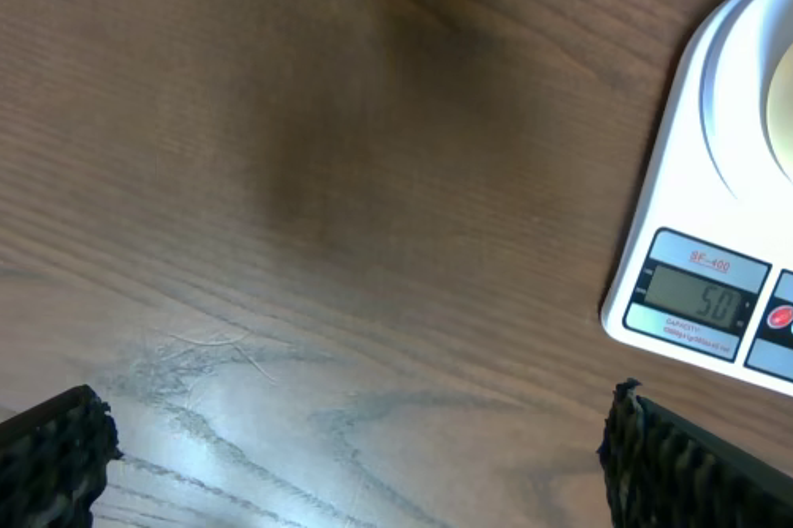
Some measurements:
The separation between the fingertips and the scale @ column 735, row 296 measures 10.2in.
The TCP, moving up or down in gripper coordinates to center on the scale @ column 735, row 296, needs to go 2.7in down.
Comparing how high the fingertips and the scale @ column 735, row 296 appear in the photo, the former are lower.
